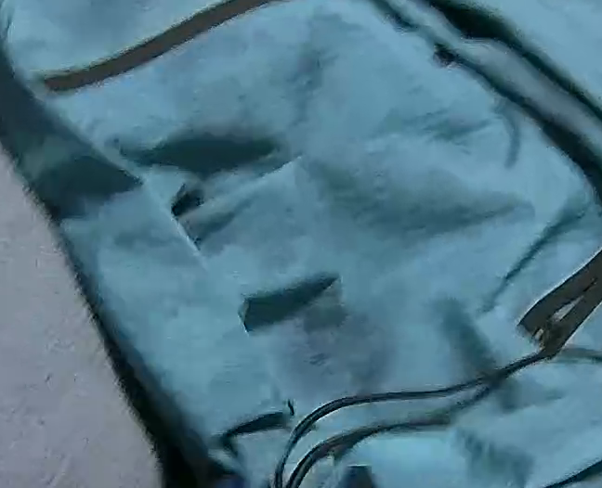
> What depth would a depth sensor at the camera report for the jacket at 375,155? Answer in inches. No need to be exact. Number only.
11
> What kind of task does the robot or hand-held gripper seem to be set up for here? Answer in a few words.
Possibly handling a garment or cloth item
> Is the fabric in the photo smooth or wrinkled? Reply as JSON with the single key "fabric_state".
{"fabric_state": "wrinkled"}
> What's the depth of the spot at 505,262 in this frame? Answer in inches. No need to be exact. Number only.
11
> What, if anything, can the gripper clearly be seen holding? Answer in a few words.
Nothing that can be clearly seen
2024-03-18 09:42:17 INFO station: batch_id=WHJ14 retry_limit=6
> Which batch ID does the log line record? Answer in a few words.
WHJ14
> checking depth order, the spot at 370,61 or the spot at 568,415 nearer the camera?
spot at 568,415
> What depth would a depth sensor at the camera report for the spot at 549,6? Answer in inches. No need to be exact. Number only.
22
